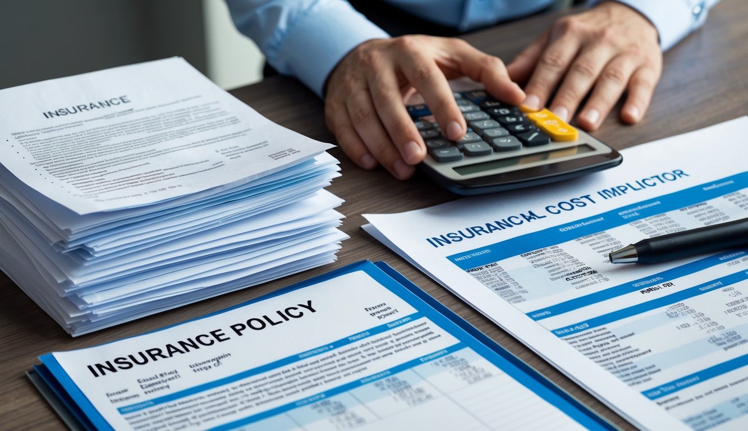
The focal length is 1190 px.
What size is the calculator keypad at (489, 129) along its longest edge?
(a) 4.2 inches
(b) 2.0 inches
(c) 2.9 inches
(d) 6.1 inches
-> (a)
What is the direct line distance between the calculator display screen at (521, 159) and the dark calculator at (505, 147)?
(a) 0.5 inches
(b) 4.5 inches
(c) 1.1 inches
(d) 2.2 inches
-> (a)
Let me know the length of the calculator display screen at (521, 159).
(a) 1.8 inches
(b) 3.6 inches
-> (b)
